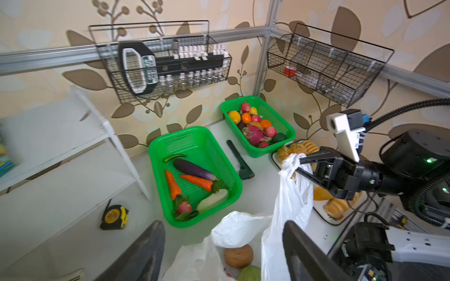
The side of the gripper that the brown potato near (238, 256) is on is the right.
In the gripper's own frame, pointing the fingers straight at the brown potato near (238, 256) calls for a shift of 4 cm right and 39 cm down.
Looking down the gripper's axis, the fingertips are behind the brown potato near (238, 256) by 20 cm.
